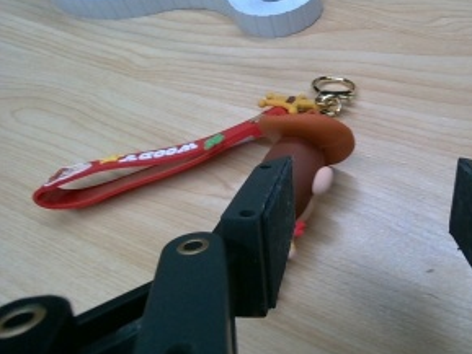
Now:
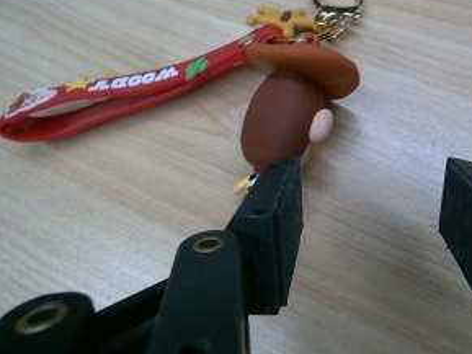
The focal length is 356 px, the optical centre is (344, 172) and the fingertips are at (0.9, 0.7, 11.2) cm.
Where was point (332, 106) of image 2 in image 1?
[332, 167]
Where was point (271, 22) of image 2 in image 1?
[279, 103]
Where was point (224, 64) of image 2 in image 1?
[238, 137]
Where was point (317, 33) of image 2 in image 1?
[318, 110]
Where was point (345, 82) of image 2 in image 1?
[343, 144]
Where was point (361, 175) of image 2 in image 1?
[362, 228]
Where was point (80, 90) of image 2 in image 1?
[112, 162]
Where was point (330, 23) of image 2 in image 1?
[328, 103]
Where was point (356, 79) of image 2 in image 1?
[352, 141]
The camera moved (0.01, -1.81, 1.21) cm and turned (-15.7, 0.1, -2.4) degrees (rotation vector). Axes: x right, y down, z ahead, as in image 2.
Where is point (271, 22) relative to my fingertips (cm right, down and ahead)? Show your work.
Same point in image 1: (279, 103)
Lens distortion: small
Corrected for the turn = (279, 103) rotated by (15.7, -0.1, 2.4) degrees = (277, -10)
Shift in y = -10 − 22 = -32 px
Pixels from centre = -10 − 172 = -182 px
Depth = (focal length × move down − pixels from centre × move ahead) ÷ shift = (356 × (-1.81) − (-182) × 1.21) ÷ (-32) = (-644.36 − (-220.22)) ÷ (-32) = -424.14 ÷ (-32) = 13.3 cm
Right of the camera = (x − centre x) × depth ÷ focal length = (271 − 344) × 13.3 ÷ 356 = -2.7 cm
Down from the camera = (y − centre y) × depth ÷ focal length = (22 − 172) × 13.3 ÷ 356 = -5.6 cm
From the fingertips = (right, down, depth) − fingertips = (-2.7, -5.6, 13.3) − (0.9, 0.7, 11.2) = (-3.6, -6.3, 2.1) cm
Between the fingers? no
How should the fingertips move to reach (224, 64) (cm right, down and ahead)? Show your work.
Same point in image 1: (238, 137)
Lens distortion: small
Corrected for the turn = (238, 137) rotated by (15.7, -0.1, 2.4) degrees = (234, 28)
Shift in y = 28 − 64 = -36 px
Pixels from centre = 28 − 172 = -144 px
Depth = (focal length × move down − pixels from centre × move ahead) ÷ shift = (356 × (-1.81) − (-144) × 1.21) ÷ (-36) = (-644.36 − (-174.24)) ÷ (-36) = -470.12 ÷ (-36) = 13.1 cm
Right of the camera = (x − centre x) × depth ÷ focal length = (224 − 344) × 13.1 ÷ 356 = -4.4 cm
Down from the camera = (y − centre y) × depth ÷ focal length = (64 − 172) × 13.1 ÷ 356 = -4.0 cm
From the fingertips = (right, down, depth) − fingertips = (-4.4, -4.0, 13.1) − (0.9, 0.7, 11.2) = (-5.3, -4.7, 1.9) cm
Between the fingers? no
